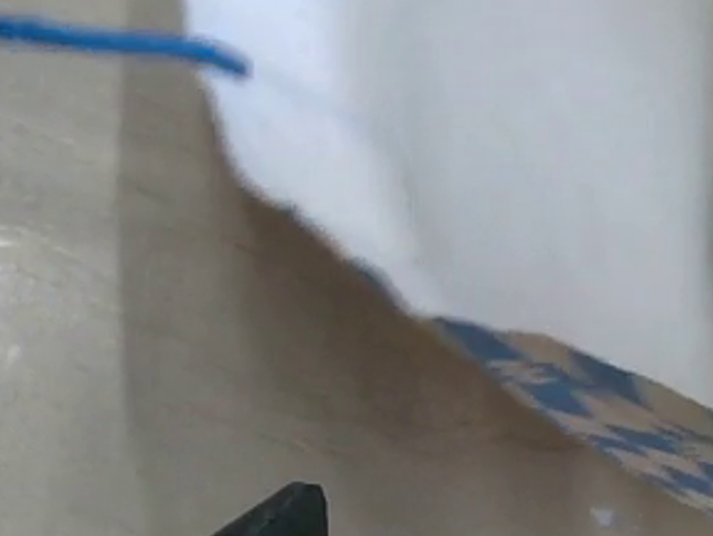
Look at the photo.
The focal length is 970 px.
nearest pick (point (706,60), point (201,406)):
Point (201,406)
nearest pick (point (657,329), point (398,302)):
Point (398,302)
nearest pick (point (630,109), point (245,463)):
Point (245,463)
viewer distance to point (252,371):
25 centimeters
